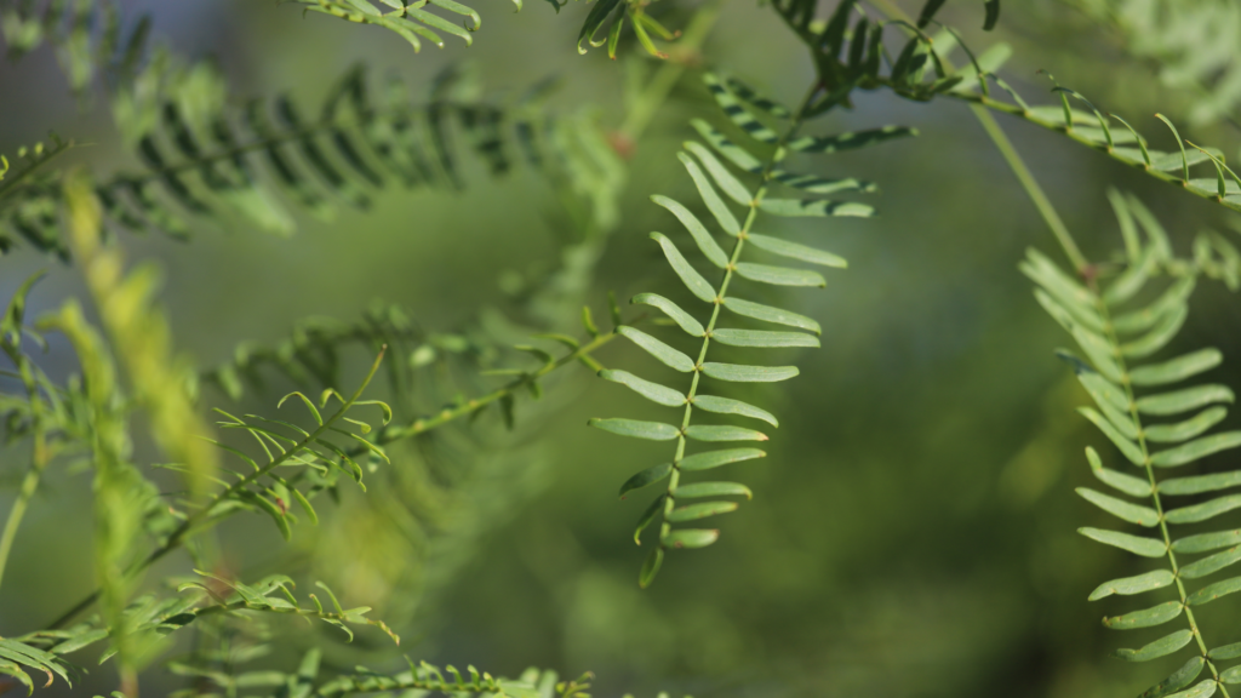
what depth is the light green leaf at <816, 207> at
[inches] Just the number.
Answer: 6.4
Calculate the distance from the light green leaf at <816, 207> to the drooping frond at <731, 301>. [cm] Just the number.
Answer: 2.9
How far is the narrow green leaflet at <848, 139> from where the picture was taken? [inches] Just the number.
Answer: 6.3
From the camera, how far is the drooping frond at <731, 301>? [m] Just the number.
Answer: 0.145
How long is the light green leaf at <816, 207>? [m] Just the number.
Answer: 0.020
